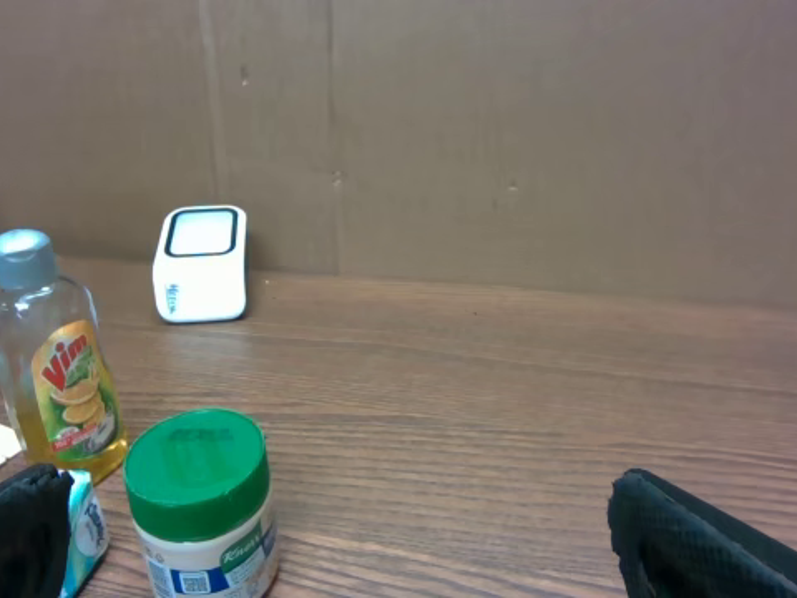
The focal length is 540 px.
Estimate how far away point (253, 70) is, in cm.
58.1
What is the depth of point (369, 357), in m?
0.484
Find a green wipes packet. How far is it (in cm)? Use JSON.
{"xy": [87, 548], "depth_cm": 28.1}
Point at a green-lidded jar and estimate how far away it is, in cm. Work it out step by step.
Pixel: (198, 465)
Endpoints: (134, 513), (269, 498)
Span in the image = sqrt((269 - 134)^2 + (513 - 498)^2) = 136 px
Actual span: about 5.9 cm
Depth = focal length * actual span / span in the image = 540 * 5.9 / 136 = 23.4 cm
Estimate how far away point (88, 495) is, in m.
0.282
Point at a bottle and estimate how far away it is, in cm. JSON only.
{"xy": [50, 367], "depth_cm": 30.6}
